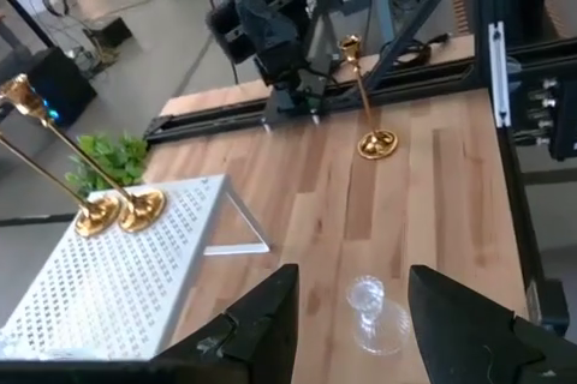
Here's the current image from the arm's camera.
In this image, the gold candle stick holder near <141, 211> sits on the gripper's left.
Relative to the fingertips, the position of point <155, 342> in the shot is lower.
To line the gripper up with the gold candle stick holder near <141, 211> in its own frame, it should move 23.0 centimeters to the left and 10.0 centimeters down.
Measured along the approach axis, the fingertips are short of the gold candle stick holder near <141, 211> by 36.1 centimeters.
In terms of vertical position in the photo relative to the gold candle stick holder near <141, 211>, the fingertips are further down.
